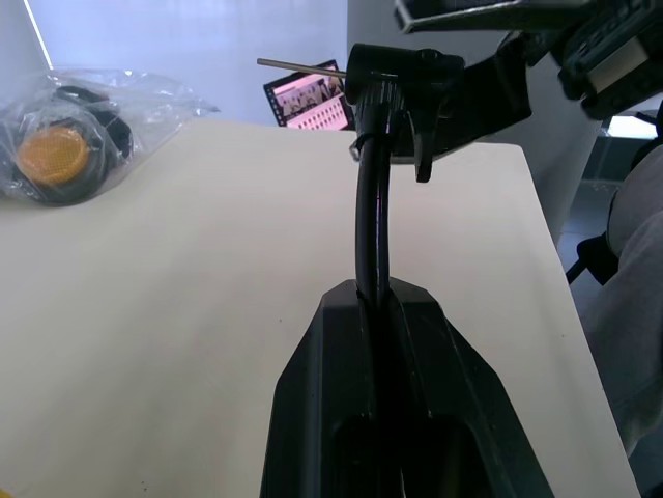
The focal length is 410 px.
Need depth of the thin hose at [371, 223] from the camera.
89 mm

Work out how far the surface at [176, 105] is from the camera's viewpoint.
573 mm

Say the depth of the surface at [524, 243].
336 mm

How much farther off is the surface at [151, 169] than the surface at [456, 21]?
350 mm

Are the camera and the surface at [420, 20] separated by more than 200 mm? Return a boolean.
false

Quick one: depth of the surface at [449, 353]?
64 mm

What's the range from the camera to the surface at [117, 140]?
430 mm

